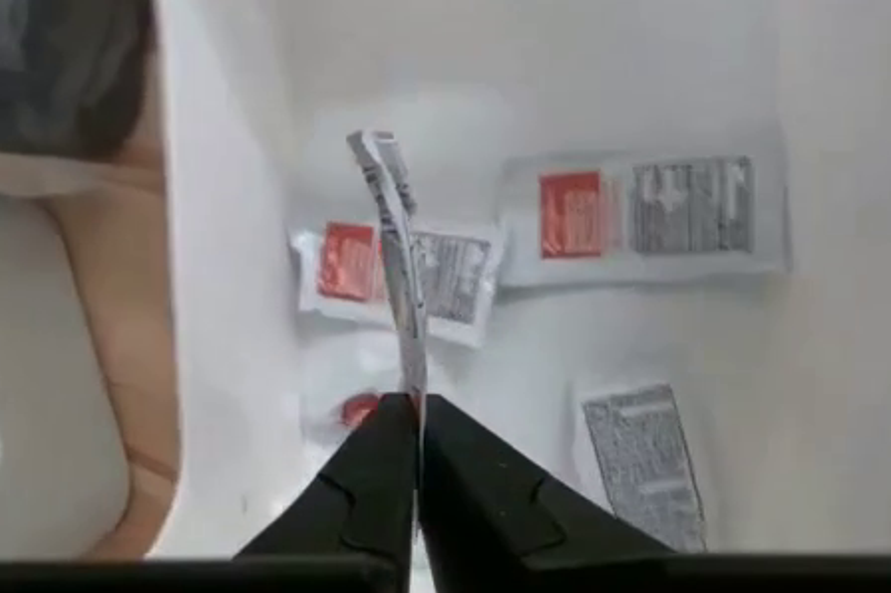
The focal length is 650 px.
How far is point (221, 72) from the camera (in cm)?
15.4
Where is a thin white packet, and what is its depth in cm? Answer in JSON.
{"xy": [657, 215], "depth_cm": 15.7}
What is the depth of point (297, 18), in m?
0.164
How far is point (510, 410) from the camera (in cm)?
17.1
